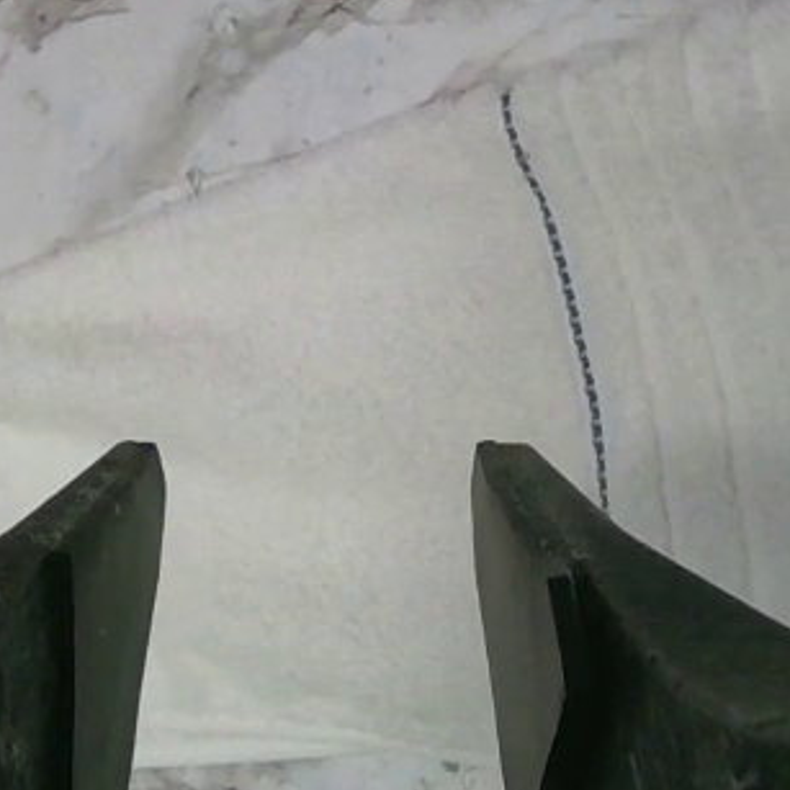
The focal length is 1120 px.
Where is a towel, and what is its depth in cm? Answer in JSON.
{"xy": [585, 266], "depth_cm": 24.5}
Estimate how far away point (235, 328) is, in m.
0.308
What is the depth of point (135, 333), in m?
0.332
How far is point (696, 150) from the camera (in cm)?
22.9
